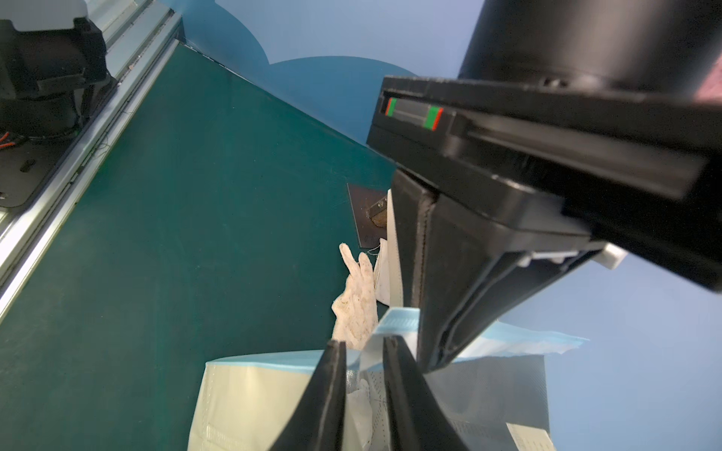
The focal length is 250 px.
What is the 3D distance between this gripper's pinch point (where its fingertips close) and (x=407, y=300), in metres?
0.027

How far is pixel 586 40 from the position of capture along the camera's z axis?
6.6 centimetres

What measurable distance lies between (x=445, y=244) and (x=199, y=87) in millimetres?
528

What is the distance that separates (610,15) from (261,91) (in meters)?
0.588

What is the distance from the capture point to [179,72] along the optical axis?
436mm

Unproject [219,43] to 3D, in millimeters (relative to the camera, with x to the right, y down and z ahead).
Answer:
(-290, -327, 520)

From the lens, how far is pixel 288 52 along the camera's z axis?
1.758 ft

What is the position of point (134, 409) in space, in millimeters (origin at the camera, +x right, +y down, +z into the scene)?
(-214, 173, 239)

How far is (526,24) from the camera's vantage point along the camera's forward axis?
7.1 centimetres

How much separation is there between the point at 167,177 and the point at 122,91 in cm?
13.4

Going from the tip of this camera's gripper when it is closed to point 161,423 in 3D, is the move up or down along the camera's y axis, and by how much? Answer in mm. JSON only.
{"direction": "down", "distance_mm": 139}

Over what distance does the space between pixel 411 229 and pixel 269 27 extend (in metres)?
0.574

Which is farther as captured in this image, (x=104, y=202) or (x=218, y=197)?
(x=218, y=197)

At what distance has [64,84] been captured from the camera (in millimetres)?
226

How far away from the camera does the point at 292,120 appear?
56.6 cm

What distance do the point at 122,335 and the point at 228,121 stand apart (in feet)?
1.097

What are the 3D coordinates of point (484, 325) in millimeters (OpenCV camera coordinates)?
(50, 42, 102)

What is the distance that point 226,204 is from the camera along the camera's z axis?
38.4cm

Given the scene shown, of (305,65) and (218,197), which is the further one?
(305,65)

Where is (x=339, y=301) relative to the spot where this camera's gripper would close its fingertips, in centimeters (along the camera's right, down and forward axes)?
(-3.7, 8.8, 33.3)

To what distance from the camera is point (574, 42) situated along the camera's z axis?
2.63 inches

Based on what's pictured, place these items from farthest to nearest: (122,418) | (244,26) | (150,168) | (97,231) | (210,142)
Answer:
1. (244,26)
2. (210,142)
3. (150,168)
4. (97,231)
5. (122,418)

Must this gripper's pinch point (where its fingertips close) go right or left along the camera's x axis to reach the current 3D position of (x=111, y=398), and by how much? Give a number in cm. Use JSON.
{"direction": "left", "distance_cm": 23.0}

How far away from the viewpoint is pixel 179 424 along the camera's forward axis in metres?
0.253

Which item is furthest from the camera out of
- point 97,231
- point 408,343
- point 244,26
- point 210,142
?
point 244,26

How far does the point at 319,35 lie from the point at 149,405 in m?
0.594

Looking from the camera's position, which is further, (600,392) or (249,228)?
(600,392)
